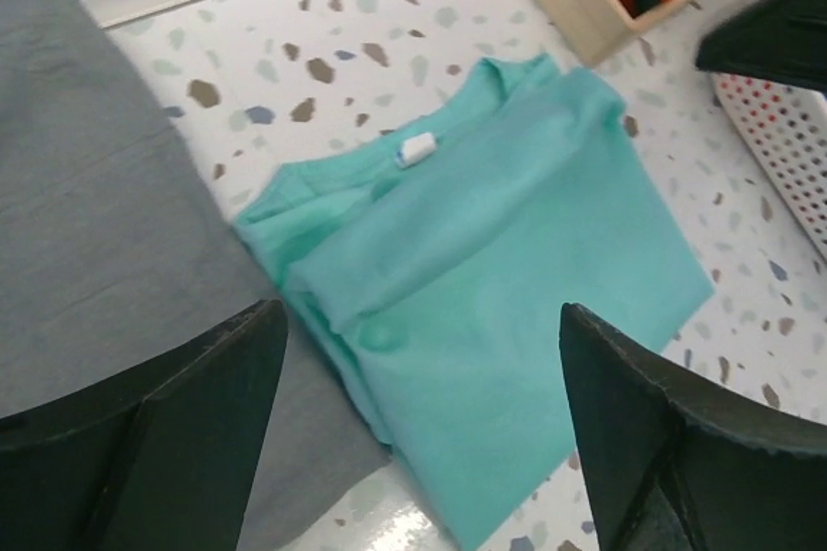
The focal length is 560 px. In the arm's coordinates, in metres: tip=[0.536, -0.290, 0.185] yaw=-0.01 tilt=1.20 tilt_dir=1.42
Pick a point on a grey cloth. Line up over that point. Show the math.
Grey cloth: at (113, 258)
Going straight down, the gripper lands at: (333, 359)
Error right in the picture: about -0.104 m
Error up in the picture: about 0.042 m
Picture right, in the arm's axes = (cos(yaw), sin(yaw)) = (cos(-0.01), sin(-0.01)) = (1.000, -0.010)
Picture up, in the arm's axes = (-sin(yaw), cos(yaw)) = (0.010, 1.000)
Move = error right * picture right + error up * picture up = -0.104 * (1.000, -0.010) + 0.042 * (0.010, 1.000) = (-0.104, 0.043) m
New position = tip + move = (0.536, -0.290) + (-0.104, 0.043) = (0.432, -0.247) m
Distance to move = sqrt((-0.104)^2 + 0.043^2) = 0.113 m
Lined up before moving (within 0.02 m)? 0.113 >= 0.02, so no
